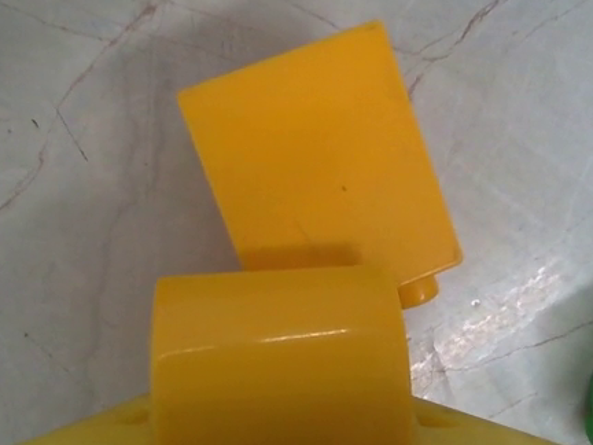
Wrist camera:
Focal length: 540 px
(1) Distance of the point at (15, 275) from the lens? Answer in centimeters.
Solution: 10.4 centimeters
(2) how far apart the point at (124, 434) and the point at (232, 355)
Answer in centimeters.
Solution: 2.1 centimeters
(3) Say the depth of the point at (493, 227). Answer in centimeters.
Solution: 11.5 centimeters
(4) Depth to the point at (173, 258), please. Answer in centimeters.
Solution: 10.7 centimeters
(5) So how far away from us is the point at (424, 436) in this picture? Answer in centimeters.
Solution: 7.4 centimeters
